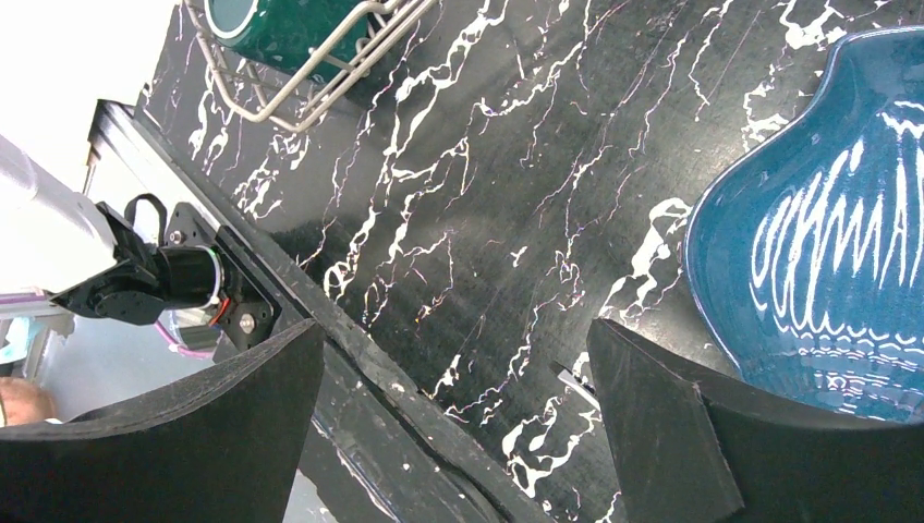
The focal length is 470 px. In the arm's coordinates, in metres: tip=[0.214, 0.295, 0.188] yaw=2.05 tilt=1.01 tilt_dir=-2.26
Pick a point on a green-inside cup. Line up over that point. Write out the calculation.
Green-inside cup: at (267, 29)
Going straight down, the gripper lands at: (590, 297)
Error right in the picture ≈ -0.190 m
Error up in the picture ≈ 0.181 m
Picture right, in the arm's axes = (cos(yaw), sin(yaw)) = (cos(2.05), sin(2.05)) = (-0.461, 0.887)
Picture up, in the arm's axes = (-sin(yaw), cos(yaw)) = (-0.887, -0.461)
Move = error right × picture right + error up × picture up = -0.190 × (-0.461, 0.887) + 0.181 × (-0.887, -0.461) = (-0.073, -0.252) m
Goal = tip + move = (0.214, 0.295) + (-0.073, -0.252) = (0.141, 0.043) m
Length of the move = √((-0.073)² + (-0.252)²) = 0.262 m
Lined up to begin with (within 0.02 m)? 0.262 ≥ 0.02, so no
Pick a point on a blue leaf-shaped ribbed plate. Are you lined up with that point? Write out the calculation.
Blue leaf-shaped ribbed plate: at (803, 251)
Going straight down, the gripper lands at: (590, 297)
Error right in the picture ≈ 0.109 m
Error up in the picture ≈ 0.026 m
Picture right, in the arm's axes = (cos(yaw), sin(yaw)) = (cos(2.05), sin(2.05)) = (-0.461, 0.887)
Picture up, in the arm's axes = (-sin(yaw), cos(yaw)) = (-0.887, -0.461)
Move = error right × picture right + error up × picture up = 0.109 × (-0.461, 0.887) + 0.026 × (-0.887, -0.461) = (-0.073, 0.085) m
Goal = tip + move = (0.214, 0.295) + (-0.073, 0.085) = (0.141, 0.380) m
Length of the move = √((-0.073)² + 0.085²) = 0.112 m
Lined up (within 0.02 m)? 0.112 ≥ 0.02, so no
